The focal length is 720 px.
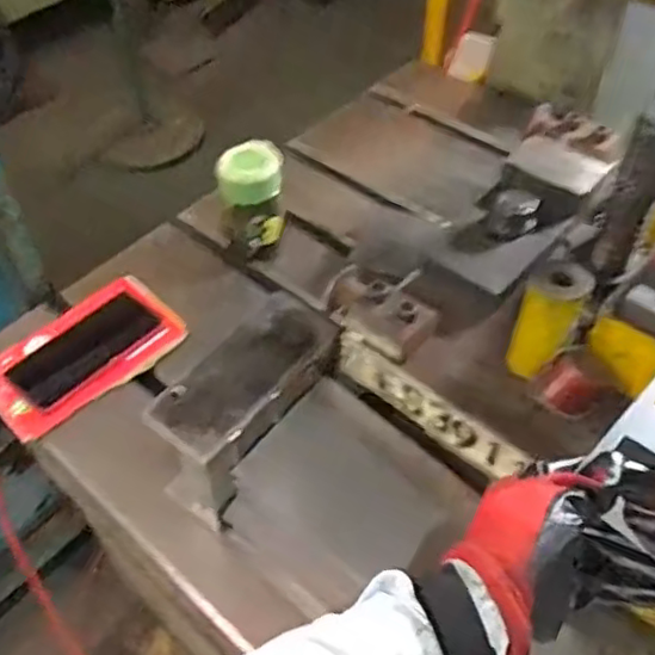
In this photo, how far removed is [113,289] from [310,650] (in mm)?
562

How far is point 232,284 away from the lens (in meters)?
0.829

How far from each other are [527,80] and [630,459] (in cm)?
76.4

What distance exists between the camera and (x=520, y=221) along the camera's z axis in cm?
65.5

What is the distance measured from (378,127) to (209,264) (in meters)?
0.387

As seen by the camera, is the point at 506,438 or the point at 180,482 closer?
the point at 506,438

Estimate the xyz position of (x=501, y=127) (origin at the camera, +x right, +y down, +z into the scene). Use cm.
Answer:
(25.1, -28.9, 105.8)

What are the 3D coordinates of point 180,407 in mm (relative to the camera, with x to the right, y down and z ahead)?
(-115, 63, 561)

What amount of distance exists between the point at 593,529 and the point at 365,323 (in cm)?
23.9

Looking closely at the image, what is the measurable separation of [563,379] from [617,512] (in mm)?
150

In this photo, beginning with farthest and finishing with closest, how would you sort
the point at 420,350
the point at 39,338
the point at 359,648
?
1. the point at 39,338
2. the point at 420,350
3. the point at 359,648

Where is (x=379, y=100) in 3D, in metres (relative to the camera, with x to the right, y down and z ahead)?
(0.077, -0.336, 1.081)

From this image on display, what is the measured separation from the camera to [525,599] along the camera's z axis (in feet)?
1.176

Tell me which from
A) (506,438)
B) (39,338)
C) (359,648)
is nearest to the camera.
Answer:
(359,648)

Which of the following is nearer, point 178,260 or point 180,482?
point 180,482

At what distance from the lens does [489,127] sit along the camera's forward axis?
3.476 ft

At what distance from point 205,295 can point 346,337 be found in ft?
0.862

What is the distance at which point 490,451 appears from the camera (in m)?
0.562

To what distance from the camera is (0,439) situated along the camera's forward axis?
783 millimetres

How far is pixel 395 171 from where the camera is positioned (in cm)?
102.8

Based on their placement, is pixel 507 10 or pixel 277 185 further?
pixel 507 10

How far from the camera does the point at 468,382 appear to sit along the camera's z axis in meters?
0.571

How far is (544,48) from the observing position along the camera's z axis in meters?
1.023
